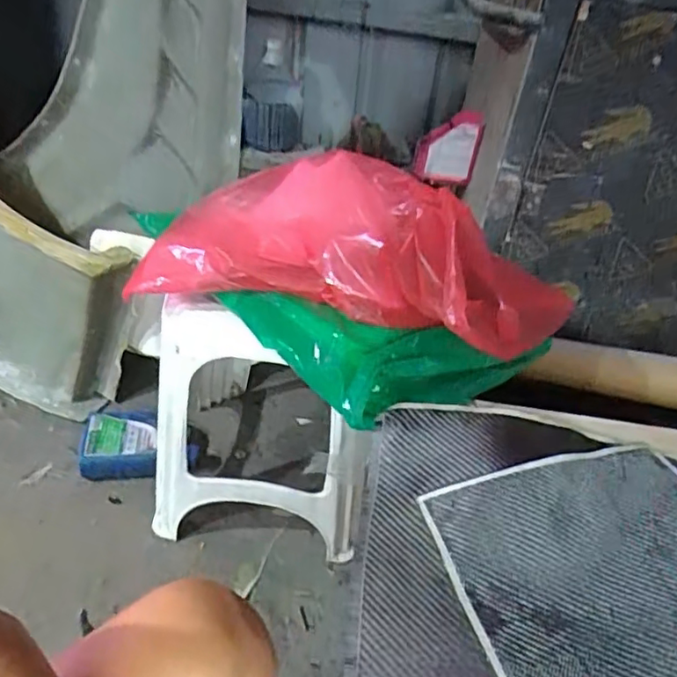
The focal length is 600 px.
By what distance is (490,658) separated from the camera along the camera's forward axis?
0.49 metres

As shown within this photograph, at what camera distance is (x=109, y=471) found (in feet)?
3.46

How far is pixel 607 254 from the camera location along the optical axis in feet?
3.67

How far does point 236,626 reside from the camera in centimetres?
42.2

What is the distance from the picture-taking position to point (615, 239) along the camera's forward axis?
1.10 metres

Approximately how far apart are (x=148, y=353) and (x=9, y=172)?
455 millimetres

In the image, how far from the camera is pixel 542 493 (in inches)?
23.16

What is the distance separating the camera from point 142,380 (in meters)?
1.21

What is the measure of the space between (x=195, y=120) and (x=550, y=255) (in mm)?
714

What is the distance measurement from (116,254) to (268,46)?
0.72 metres

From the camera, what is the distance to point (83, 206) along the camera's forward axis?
3.805 feet

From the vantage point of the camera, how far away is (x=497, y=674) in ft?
1.58

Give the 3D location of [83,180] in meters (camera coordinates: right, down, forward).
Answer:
(-0.491, -0.303, 1.147)

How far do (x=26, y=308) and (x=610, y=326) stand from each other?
112.7 centimetres

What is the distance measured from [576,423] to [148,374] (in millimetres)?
829

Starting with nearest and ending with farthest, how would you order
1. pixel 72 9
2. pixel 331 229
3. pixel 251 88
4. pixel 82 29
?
pixel 331 229, pixel 82 29, pixel 72 9, pixel 251 88

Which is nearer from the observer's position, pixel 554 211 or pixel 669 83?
pixel 669 83

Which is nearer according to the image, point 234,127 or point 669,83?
point 669,83

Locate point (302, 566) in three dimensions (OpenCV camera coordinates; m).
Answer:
(-0.060, 0.378, 0.990)

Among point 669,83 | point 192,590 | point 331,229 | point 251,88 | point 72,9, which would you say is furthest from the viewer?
point 251,88

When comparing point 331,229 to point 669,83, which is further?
point 669,83

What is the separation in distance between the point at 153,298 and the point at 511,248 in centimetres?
68.2

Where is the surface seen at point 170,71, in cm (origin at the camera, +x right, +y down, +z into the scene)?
(-30.8, -48.8, 109.2)
